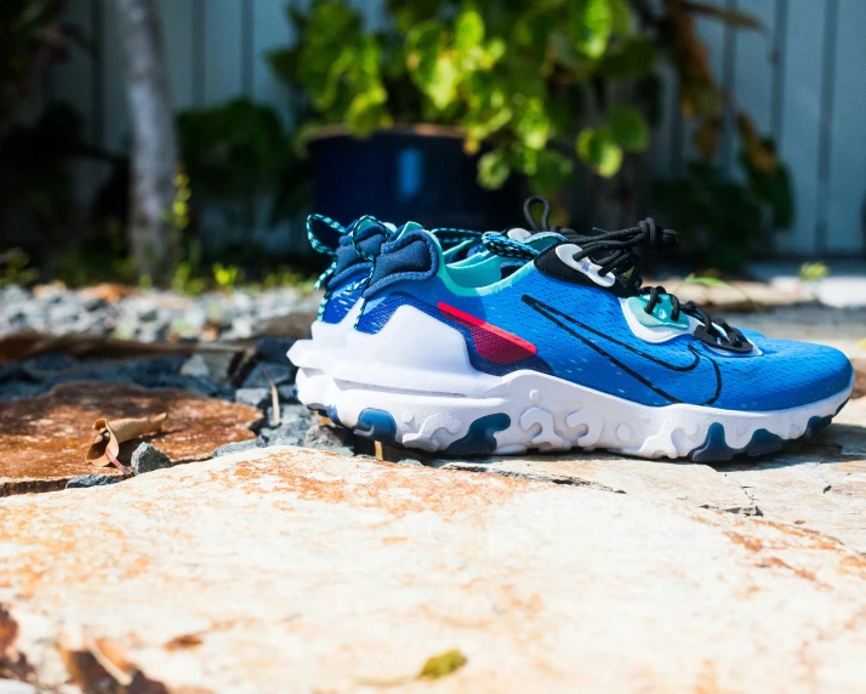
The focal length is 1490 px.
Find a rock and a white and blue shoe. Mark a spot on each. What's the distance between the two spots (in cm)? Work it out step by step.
Rock: at (92, 481), depth ≈ 75.9 cm
White and blue shoe: at (557, 356), depth ≈ 80.2 cm
Gap across the image ≈ 24.9 cm
Depth gap = 80.2 − 75.9 = 4.3 cm
Total distance = √(gap across the image² + depth gap²) = √(24.9² + 4.3²) = 25.3 cm
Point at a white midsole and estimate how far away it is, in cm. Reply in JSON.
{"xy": [528, 398], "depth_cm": 80.1}
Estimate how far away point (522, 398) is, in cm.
80.1
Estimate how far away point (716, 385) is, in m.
0.806
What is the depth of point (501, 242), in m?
0.831
